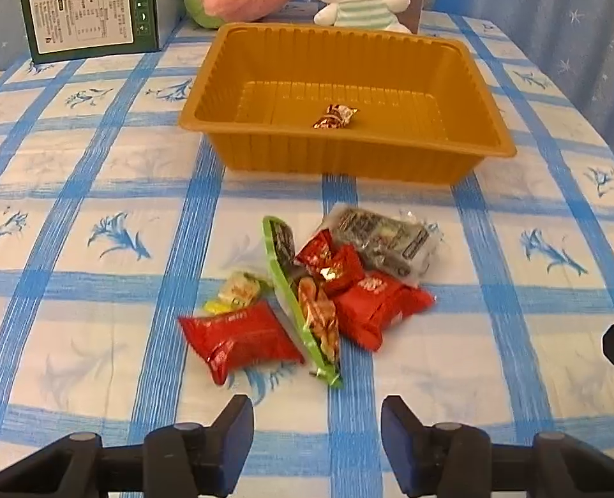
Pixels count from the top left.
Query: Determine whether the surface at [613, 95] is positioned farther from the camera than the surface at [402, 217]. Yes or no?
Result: yes
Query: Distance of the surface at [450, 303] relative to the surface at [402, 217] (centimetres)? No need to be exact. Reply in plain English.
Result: Straight-line distance, the surface at [402, 217] to the surface at [450, 303]: 9 cm.
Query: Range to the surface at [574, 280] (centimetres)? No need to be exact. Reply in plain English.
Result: The depth at the surface at [574, 280] is 35 cm.
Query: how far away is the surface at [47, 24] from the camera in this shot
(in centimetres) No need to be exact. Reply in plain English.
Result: Along the camera's viewing axis, the surface at [47, 24] is 54 cm out.
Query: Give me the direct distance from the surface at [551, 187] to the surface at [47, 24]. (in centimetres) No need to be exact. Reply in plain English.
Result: The Euclidean distance from the surface at [551, 187] to the surface at [47, 24] measures 67 cm.
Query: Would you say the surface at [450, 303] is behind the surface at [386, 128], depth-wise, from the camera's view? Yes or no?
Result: no
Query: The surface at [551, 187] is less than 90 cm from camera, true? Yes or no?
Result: yes
